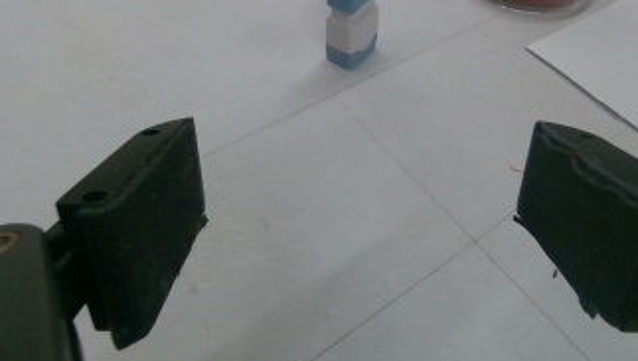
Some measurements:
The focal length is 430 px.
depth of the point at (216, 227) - 6.3 inches
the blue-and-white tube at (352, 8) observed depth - 7.2 inches
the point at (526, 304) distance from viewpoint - 5.6 inches
